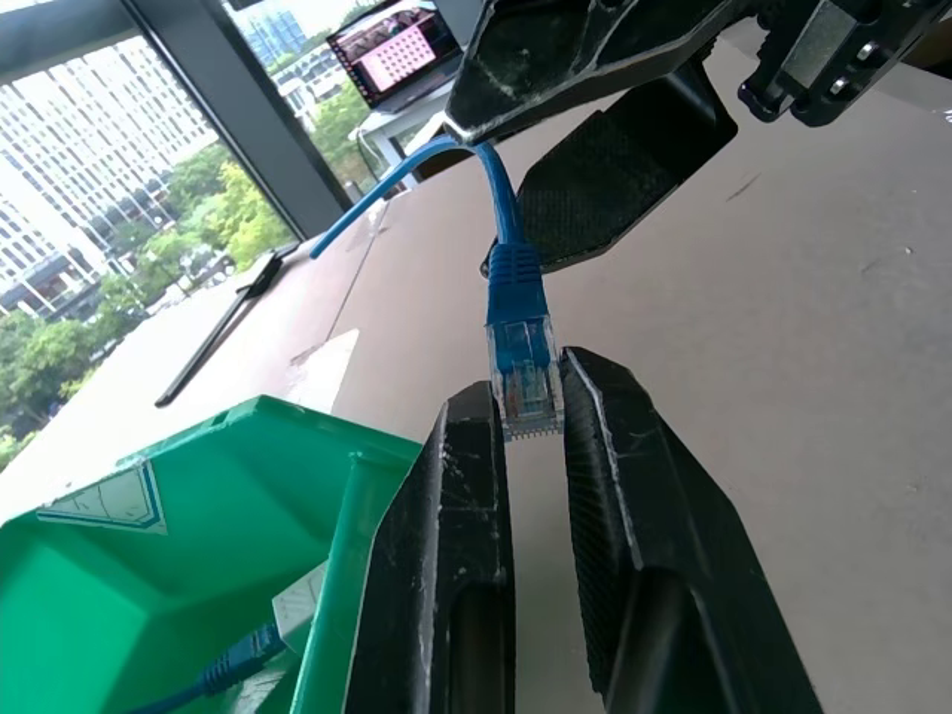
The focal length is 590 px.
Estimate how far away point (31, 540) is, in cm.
22.7
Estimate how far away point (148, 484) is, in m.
0.21
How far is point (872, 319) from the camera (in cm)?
19.9
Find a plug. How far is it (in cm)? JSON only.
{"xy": [524, 368], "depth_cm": 9.6}
